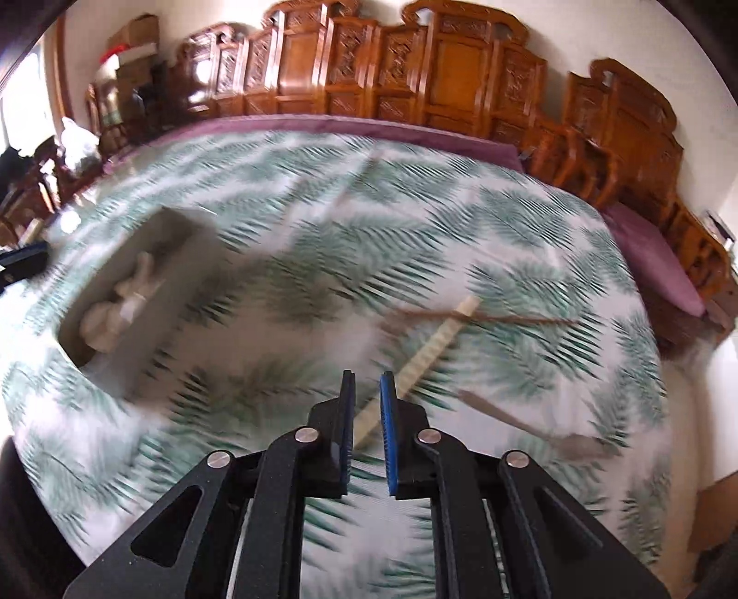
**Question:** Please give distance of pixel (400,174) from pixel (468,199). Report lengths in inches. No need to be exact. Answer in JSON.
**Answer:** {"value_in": 5}

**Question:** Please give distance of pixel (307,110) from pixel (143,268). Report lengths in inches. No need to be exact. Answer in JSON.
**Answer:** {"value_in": 46}

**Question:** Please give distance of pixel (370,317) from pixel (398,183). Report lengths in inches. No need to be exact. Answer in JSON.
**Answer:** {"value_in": 10}

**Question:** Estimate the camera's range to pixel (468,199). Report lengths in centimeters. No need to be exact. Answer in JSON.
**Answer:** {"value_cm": 38}

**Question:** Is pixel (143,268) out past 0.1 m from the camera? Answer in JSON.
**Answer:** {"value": true}

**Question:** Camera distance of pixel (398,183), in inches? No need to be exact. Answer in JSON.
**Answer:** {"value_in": 16}

